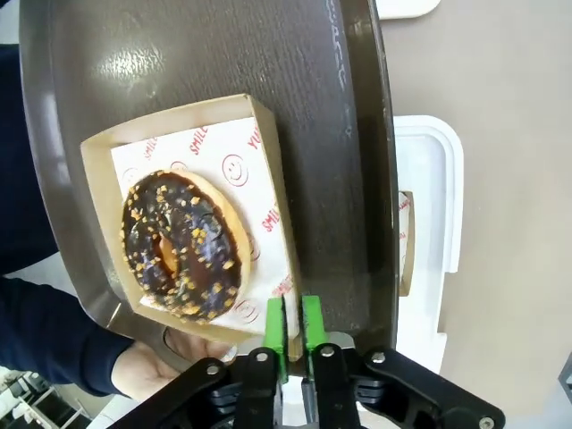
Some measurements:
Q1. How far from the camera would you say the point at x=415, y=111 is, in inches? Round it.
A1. 13 inches

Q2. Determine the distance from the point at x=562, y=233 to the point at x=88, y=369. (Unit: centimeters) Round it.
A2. 58 centimeters

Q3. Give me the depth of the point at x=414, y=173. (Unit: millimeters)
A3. 336 millimeters

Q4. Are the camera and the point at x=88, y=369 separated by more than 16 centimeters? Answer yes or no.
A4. yes

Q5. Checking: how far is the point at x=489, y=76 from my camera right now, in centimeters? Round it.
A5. 28 centimeters

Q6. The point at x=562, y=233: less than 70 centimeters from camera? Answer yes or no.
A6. yes

